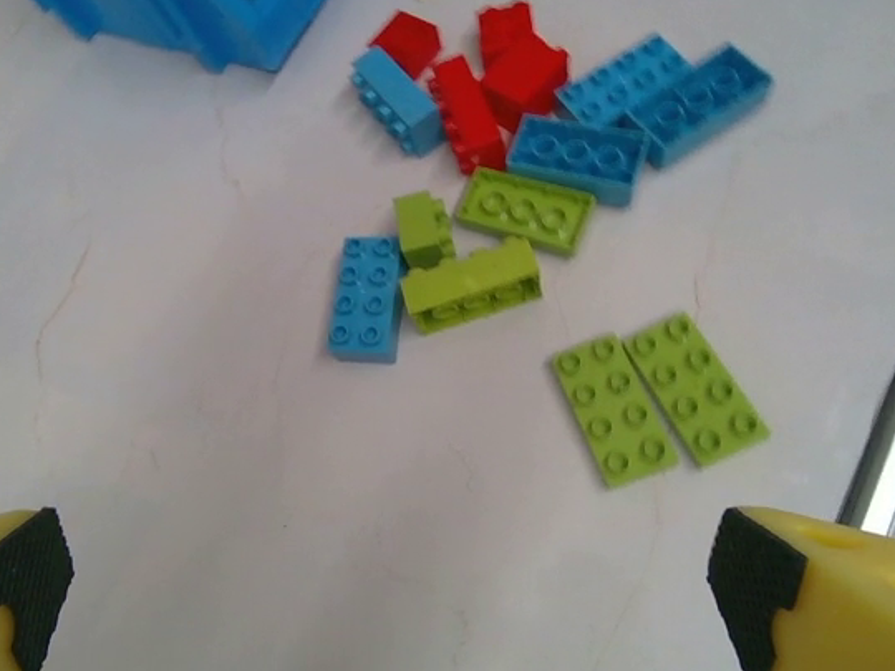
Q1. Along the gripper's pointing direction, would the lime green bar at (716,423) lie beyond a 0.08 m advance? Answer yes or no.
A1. Yes.

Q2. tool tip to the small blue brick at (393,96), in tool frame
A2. 0.007 m right / 0.017 m up / 0.304 m forward.

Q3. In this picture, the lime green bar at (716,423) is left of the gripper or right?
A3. Right.

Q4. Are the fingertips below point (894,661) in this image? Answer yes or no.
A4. No.

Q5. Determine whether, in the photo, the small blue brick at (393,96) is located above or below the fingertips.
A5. Above.

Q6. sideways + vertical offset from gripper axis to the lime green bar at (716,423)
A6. 0.142 m right / 0.093 m down.

